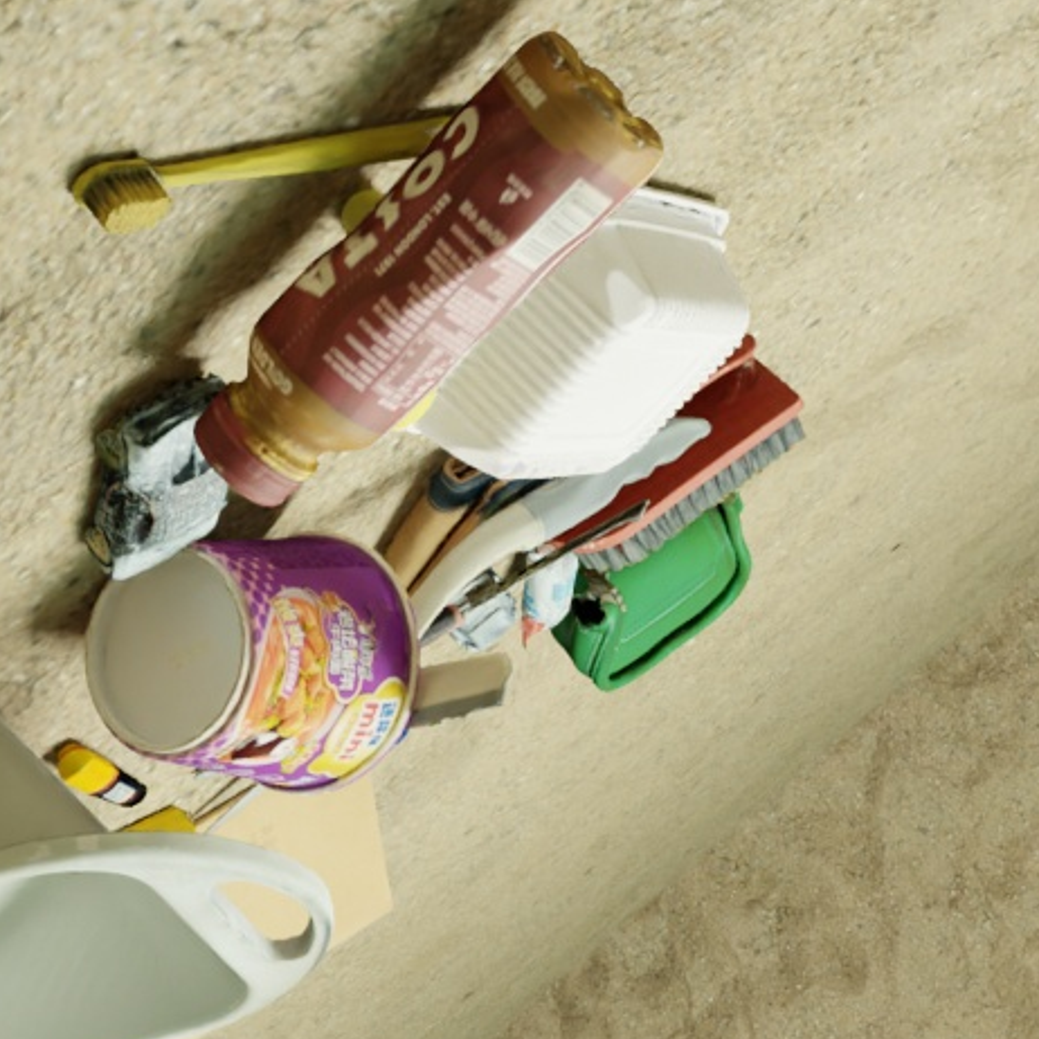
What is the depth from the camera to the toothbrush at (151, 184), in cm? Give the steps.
Opposite edges: (71, 191), (430, 141)
Real size across the view ~ 11.2 cm
Apparent size = sqrt((430 - 71)**2 + (191 - 141)**2) = 362 px
Focal length ~ 2060 px
Distance = focal length * real size / apparent size = 2060 * 11.2 / 362 = 63.7 cm
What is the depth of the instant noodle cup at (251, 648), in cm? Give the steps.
Opposite edges: (84, 663), (417, 663)
Real size across the view ~ 13.2 cm
Apparent size = 417 - 84 = 333 px
Distance = focal length * real size / apparent size = 2060 * 13.2 / 333 = 81.7 cm
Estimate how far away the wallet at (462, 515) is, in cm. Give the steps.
Opposite edges: (406, 591), (536, 480)
Real size across the view ~ 8.2 cm
Apparent size = sqrt((536 - 406)**2 + (591 - 480)**2) = 171 px
Distance = focal length * real size / apparent size = 2060 * 8.2 / 171 = 98.8 cm
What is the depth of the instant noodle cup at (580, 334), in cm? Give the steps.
Opposite edges: (465, 464), (726, 212)
Real size across the view ~ 15.2 cm
Apparent size = sqrt((726 - 465)**2 + (464 - 212)**2) = 363 px
Distance = focal length * real size / apparent size = 2060 * 15.2 / 363 = 86.3 cm
